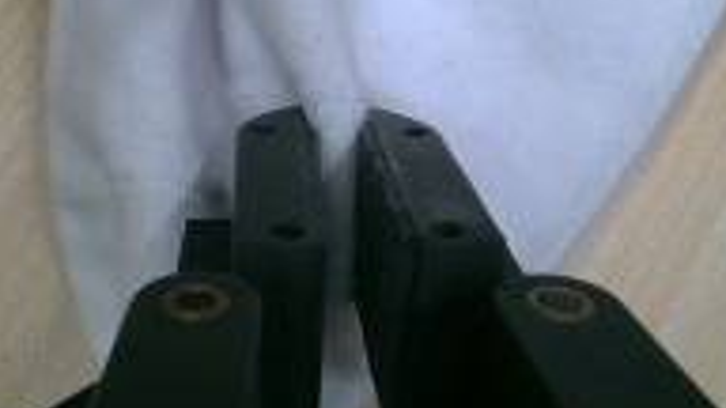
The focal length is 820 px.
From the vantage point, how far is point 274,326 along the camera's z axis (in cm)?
7.7

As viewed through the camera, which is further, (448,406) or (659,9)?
(659,9)

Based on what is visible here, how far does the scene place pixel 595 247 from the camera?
4.77 inches

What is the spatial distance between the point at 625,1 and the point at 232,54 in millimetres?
54

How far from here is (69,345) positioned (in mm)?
109

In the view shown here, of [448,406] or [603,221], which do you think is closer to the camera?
[448,406]

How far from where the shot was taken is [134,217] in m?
0.098

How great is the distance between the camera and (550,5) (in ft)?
0.363

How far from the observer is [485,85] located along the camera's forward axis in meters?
0.108

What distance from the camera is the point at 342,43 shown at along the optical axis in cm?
10.0

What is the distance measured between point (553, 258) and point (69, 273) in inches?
2.55

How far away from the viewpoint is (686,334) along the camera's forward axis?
126 millimetres

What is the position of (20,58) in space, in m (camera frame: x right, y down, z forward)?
(-0.049, -0.021, 0.113)

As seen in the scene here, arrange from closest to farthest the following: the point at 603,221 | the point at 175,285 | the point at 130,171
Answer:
the point at 175,285, the point at 130,171, the point at 603,221

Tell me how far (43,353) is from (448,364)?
5.9 centimetres

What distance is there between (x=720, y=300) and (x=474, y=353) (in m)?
0.064

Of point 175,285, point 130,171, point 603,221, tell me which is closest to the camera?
point 175,285

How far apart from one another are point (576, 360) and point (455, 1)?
0.056m

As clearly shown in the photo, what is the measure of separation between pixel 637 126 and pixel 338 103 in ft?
0.138

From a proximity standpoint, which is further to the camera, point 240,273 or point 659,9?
point 659,9

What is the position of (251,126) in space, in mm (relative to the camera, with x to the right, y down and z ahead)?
(-13, -9, 96)

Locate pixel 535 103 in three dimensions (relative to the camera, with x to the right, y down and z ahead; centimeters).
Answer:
(2.2, -1.3, 11.0)

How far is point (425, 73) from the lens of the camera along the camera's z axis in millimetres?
106
